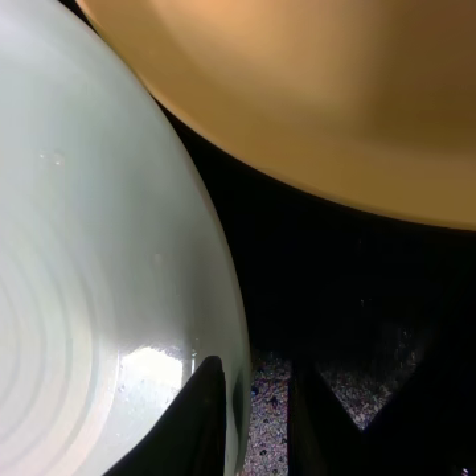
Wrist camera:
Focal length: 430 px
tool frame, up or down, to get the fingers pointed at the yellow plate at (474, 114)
up
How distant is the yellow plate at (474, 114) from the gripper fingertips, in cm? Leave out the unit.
7.6
